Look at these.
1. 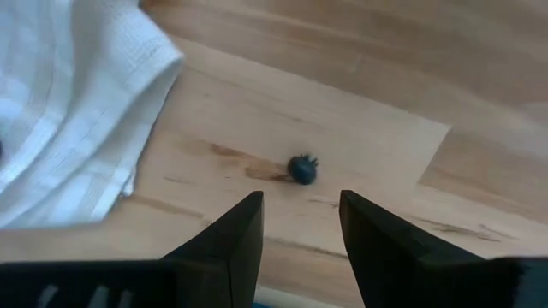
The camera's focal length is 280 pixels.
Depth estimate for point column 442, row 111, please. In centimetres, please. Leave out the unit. 12.6
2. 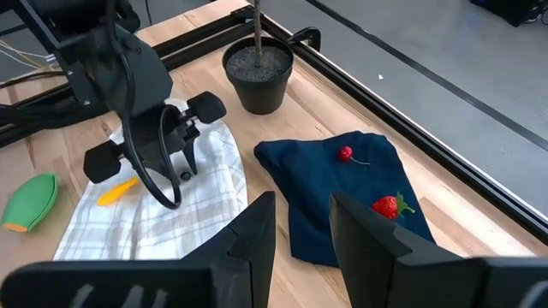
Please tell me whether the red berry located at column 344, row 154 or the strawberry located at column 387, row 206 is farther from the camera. red berry
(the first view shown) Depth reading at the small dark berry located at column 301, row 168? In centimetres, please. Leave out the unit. 13.0
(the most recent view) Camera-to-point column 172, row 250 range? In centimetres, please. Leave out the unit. 36.7
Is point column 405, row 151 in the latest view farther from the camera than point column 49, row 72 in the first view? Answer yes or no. yes
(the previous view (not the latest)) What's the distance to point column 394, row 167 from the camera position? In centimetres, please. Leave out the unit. 13.9
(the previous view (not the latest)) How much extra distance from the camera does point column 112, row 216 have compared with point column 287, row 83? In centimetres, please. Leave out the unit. 3.7
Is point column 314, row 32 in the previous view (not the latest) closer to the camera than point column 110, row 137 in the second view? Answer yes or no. yes
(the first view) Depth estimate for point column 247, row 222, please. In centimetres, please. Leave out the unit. 7.7
